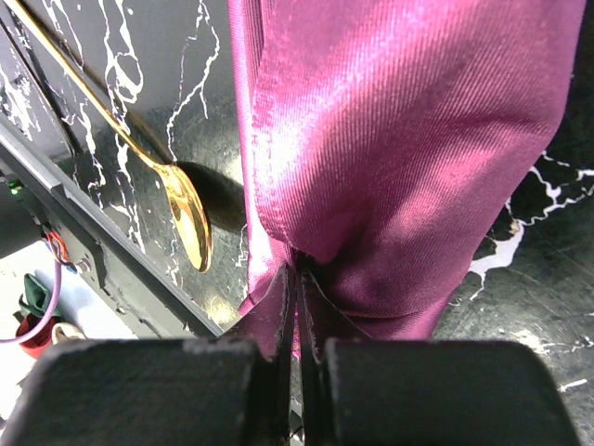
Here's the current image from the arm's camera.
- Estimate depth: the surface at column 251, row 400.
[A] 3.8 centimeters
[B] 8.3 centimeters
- [A] 3.8 centimeters
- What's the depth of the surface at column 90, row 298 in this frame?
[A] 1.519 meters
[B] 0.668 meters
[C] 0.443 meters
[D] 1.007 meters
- [C] 0.443 meters
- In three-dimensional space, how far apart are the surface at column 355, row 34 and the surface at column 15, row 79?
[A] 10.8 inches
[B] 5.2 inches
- [A] 10.8 inches
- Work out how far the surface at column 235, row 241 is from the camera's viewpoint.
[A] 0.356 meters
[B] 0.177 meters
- [B] 0.177 meters
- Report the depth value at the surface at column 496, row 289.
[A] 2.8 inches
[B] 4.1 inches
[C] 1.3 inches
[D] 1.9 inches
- [B] 4.1 inches
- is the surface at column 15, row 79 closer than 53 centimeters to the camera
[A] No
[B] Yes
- [B] Yes
